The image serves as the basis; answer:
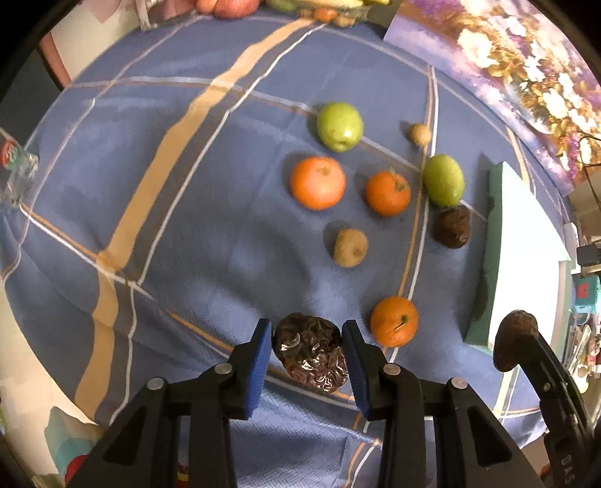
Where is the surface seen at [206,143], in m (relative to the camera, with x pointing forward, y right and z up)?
(0.176, -0.089, 0.110)

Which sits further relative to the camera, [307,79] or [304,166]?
[307,79]

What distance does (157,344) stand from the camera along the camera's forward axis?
147mm

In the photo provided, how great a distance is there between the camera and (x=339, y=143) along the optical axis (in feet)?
0.55

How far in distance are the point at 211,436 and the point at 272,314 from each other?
4.77 inches

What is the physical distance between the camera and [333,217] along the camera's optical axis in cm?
18.3

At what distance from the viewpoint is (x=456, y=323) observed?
7.40 inches

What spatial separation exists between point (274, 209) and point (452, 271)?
17.9cm

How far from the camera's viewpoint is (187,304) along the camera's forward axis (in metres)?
0.16

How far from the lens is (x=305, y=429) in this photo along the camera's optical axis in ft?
0.49

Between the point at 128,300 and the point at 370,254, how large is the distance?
205mm

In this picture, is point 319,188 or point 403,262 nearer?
point 319,188

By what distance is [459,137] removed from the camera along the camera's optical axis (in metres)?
0.22

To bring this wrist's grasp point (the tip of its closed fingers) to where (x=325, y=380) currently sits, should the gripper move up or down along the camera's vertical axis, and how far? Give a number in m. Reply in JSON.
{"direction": "down", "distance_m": 0.027}

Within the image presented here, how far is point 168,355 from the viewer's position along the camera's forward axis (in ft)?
0.48

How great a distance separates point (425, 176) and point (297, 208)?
12.8 cm

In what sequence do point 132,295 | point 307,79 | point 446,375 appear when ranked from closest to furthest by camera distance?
point 132,295 → point 446,375 → point 307,79

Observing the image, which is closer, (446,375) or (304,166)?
(304,166)

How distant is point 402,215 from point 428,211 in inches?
1.32

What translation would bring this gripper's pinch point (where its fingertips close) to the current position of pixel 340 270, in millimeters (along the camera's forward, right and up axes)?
(48, 29, 30)

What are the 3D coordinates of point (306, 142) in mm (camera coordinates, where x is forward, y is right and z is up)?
(188, 3, 110)

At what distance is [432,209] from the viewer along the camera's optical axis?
19.9 cm

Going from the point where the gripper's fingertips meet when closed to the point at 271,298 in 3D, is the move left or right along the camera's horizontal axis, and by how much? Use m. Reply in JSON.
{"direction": "left", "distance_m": 0.024}

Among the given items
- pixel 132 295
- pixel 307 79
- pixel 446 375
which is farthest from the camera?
pixel 307 79

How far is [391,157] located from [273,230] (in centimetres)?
13.9

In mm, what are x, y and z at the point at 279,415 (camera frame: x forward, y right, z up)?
(150, -19, -118)

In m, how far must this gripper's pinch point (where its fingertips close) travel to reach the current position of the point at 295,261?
0.06
